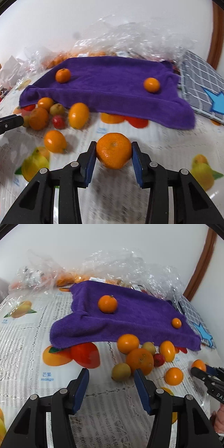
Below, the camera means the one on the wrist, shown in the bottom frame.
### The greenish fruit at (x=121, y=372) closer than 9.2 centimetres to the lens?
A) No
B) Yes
A)

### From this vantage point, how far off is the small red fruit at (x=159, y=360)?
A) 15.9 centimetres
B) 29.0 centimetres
A)

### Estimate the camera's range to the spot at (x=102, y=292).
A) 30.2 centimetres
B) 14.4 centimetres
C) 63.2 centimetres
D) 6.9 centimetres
A)

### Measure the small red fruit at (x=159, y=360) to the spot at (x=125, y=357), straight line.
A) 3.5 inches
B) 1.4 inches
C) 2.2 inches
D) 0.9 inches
C)

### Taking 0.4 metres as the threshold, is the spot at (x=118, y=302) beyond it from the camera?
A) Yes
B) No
B)

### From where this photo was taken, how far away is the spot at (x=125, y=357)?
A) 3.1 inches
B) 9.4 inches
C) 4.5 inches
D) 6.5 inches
D)

